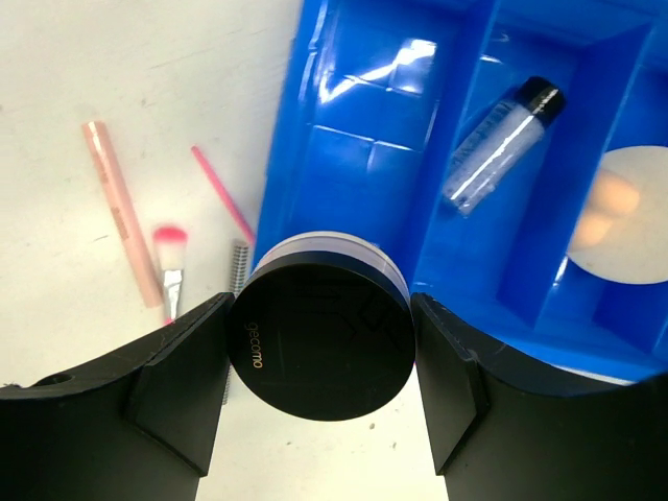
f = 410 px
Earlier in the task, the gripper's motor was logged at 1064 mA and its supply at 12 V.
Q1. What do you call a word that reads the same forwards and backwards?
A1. A palindrome

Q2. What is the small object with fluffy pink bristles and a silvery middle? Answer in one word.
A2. Brush

Q3. How far away from the viewer does the small pink-tipped brush near (170, 259) sit? I need it in inches. Tell me briefly.
A3. Around 11.5 in.

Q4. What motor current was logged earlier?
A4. 1064 mA

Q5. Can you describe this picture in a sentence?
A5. A gripper holds a round black item marked "gecomo" over a pale surface, with a blue compartment tray on the right and a few slim cosmetic-looking items on the left.

Q6. The blue tray near (365, 156) from the pink slim stick near (120, 208), distance? I need it in inches. Tell me briefly.
A6. I get 6.7 in.

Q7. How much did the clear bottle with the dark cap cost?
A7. The photo doesn't show what the bottle cost, so I can't tell.

